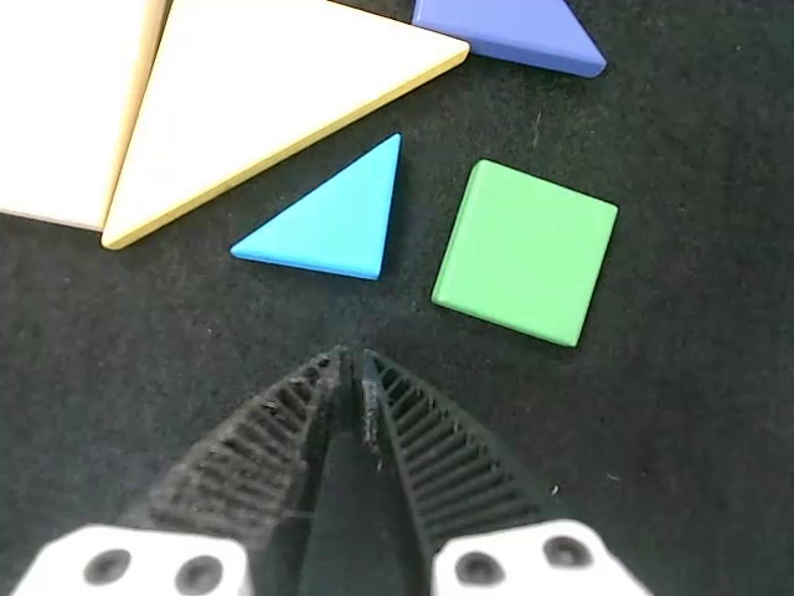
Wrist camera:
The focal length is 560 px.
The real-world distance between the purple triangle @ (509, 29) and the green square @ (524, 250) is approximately 2.1 inches.
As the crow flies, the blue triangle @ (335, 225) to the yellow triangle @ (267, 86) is 1.4 inches.
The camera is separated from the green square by 5.1 inches.
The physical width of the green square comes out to 1.4 inches.
